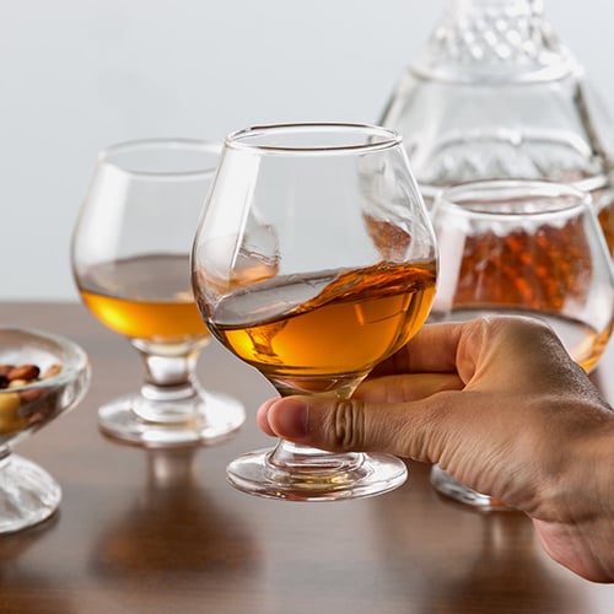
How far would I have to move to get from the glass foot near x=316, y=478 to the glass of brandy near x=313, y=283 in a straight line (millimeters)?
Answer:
Best guess: 72 millimeters.
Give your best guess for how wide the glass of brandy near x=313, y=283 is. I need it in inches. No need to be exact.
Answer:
3 inches, roughly.
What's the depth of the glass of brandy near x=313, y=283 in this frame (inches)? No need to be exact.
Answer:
About 28 inches from the camera.
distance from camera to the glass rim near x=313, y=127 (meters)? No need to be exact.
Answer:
Around 0.73 meters.
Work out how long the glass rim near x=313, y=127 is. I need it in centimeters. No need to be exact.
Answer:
Best guess, 6 centimeters.
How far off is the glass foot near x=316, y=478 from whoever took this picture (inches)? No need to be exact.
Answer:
Depth: 29 inches.
